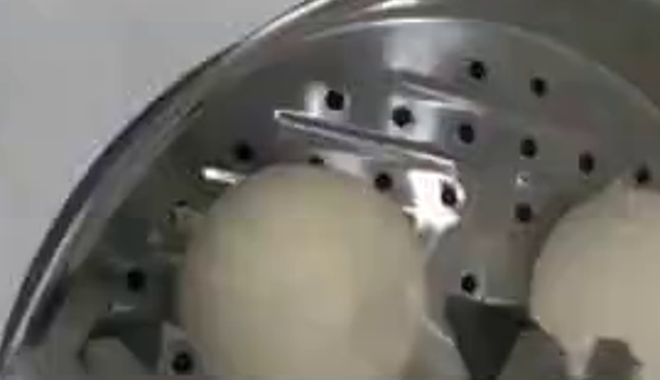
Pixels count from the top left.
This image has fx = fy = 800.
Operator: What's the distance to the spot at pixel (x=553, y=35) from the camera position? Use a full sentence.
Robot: Measured from the camera, the spot at pixel (x=553, y=35) is 11.2 inches away.
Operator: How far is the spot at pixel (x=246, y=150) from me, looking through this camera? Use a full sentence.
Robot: Relative to the camera, the spot at pixel (x=246, y=150) sits at a depth of 10.1 inches.
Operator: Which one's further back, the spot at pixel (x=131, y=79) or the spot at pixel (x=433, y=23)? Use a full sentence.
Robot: Checking the spot at pixel (x=131, y=79) against the spot at pixel (x=433, y=23), the farther from the camera turns out to be the spot at pixel (x=131, y=79).
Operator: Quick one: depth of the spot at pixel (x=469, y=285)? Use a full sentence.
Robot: The range from the camera to the spot at pixel (x=469, y=285) is 11.2 inches.
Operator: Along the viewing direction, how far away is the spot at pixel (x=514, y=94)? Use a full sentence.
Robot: From the viewpoint of this photo, the spot at pixel (x=514, y=94) is 11.2 inches away.
